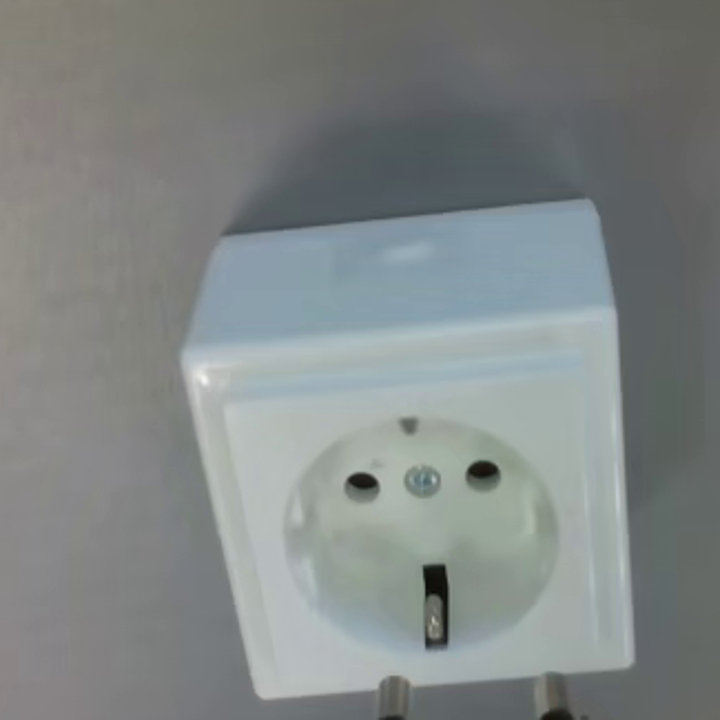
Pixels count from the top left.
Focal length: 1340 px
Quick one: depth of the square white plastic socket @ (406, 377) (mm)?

About 182 millimeters.

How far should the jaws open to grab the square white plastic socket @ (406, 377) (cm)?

About 5.9 centimeters.

